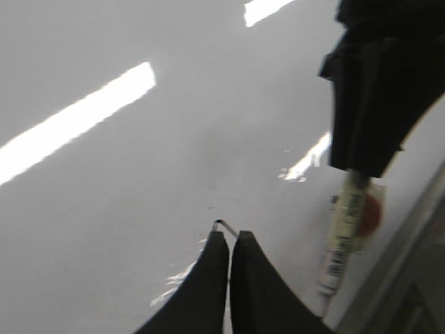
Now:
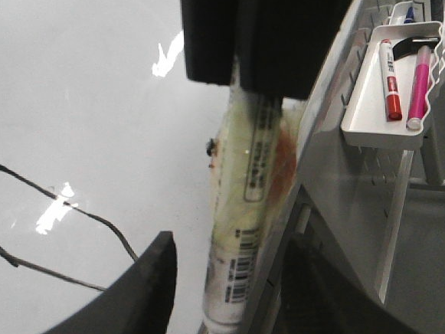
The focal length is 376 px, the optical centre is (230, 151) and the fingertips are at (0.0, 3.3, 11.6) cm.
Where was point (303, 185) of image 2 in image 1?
[416, 284]
